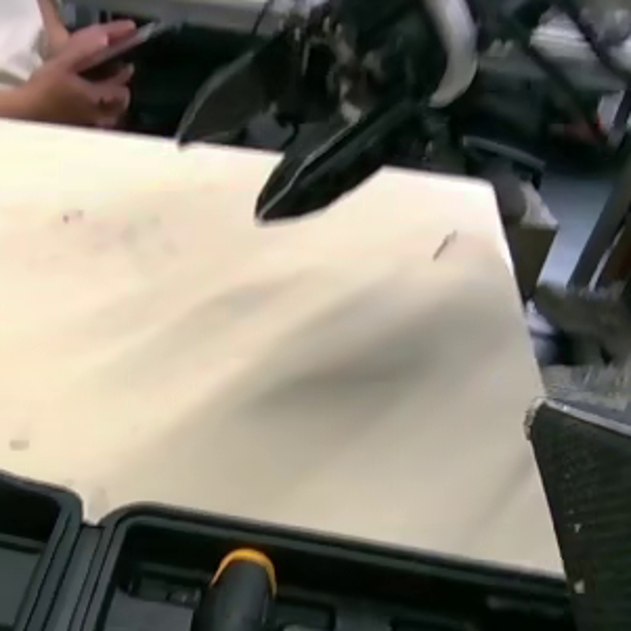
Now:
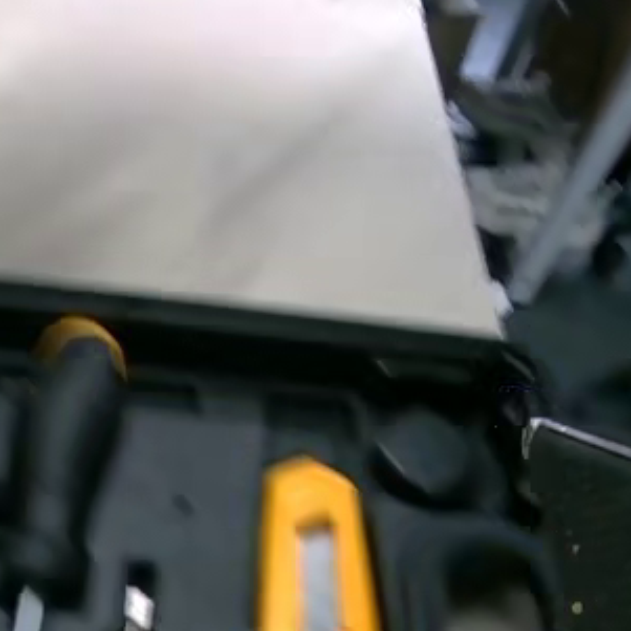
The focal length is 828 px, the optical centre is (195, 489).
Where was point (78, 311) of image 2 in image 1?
[243, 541]
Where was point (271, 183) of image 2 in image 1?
[389, 424]
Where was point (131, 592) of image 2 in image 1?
out of view
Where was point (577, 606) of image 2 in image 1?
on the gripper
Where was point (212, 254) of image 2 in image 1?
[342, 486]
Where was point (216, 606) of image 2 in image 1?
out of view
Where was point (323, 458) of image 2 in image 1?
out of view
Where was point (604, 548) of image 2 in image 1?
on the gripper
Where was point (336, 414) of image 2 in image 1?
out of view
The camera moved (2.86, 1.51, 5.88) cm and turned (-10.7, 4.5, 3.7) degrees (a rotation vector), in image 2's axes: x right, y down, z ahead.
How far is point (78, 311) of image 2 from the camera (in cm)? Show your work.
In image 1: (243, 541)
Lens distortion: small
With the camera's turn undone = (243, 541) rotated by (10.7, -4.5, -3.7) degrees = (176, 385)
Disparity in x = 176 − 78 = 98 px
Pixels from centre = 176 − 195 = -19 px
Depth = (focal length × move right − pixels from centre × move ahead) ÷ disparity = (828 × 2.86 − (-19) × 5.88) ÷ 98 = (2368.08 − (-111.72)) ÷ 98 = 2479.8 ÷ 98 = 25.3 cm
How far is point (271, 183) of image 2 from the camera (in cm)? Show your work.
In image 1: (389, 424)
Lens distortion: small
With the camera's turn undone = (389, 424) rotated by (10.7, -4.5, -3.7) degrees = (317, 256)
Disparity in y = 256 − 183 = 73 px
Pixels from centre = 256 − 489 = -233 px
Depth = (focal length × move down − pixels from centre × move ahead) ÷ disparity = (828 × 1.51 − (-233) × 5.88) ÷ 73 = (1250.28 − (-1370.04)) ÷ 73 = 2620.32 ÷ 73 = 35.9 cm
